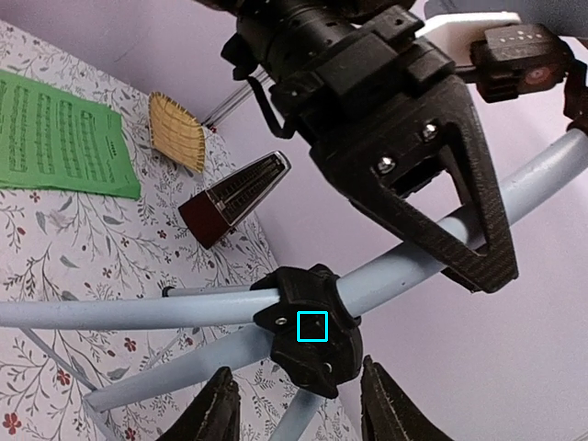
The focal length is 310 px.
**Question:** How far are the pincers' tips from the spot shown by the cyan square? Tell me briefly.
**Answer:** 2.4 cm away.

